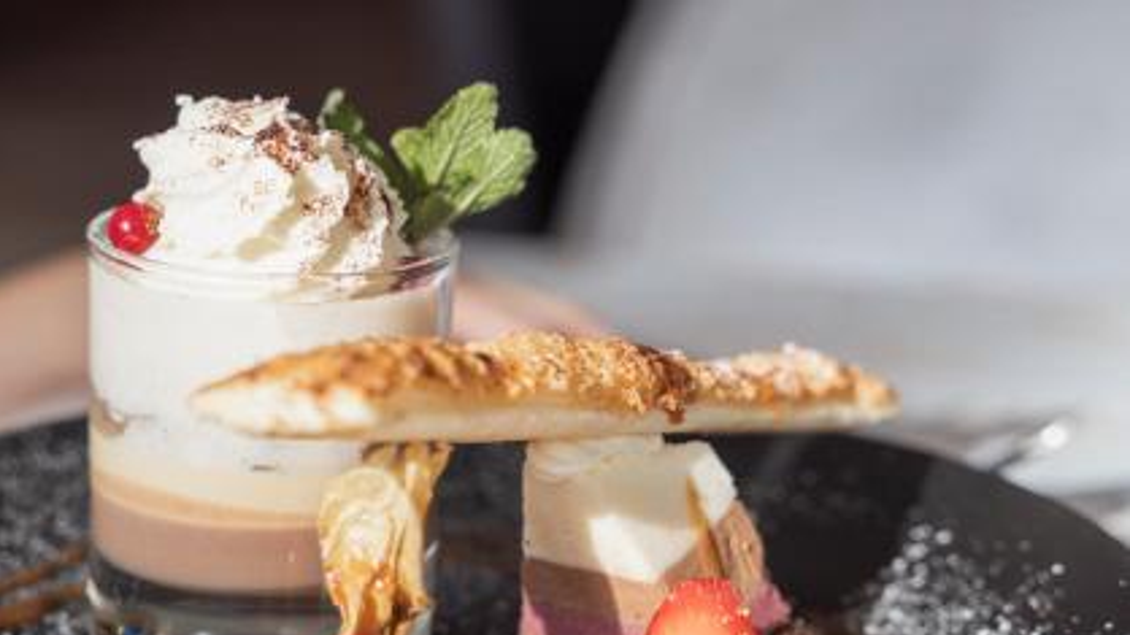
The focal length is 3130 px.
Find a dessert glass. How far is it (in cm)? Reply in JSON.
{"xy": [217, 485], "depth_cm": 54.0}
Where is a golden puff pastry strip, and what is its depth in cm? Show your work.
Pixel: (539, 393)
Opposite edges: (193, 398), (890, 393)
Apparent size = sqrt((890 - 193)**2 + (398 - 393)**2) = 697 px
Physical size ~ 11.1 cm
Depth = focal length * physical size / apparent size = 3130 * 11.1 / 697 = 49.8 cm
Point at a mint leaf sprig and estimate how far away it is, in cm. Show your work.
Pixel: (444, 158)
Opposite edges: (320, 122), (528, 171)
Apparent size = sqrt((528 - 320)**2 + (171 - 122)**2) = 214 px
Physical size ~ 3.8 cm
Depth = focal length * physical size / apparent size = 3130 * 3.8 / 214 = 55.6 cm
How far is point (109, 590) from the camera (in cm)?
56.1
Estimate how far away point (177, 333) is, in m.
0.528
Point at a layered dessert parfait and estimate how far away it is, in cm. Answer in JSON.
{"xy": [231, 306], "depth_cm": 52.2}
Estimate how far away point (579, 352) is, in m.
0.508
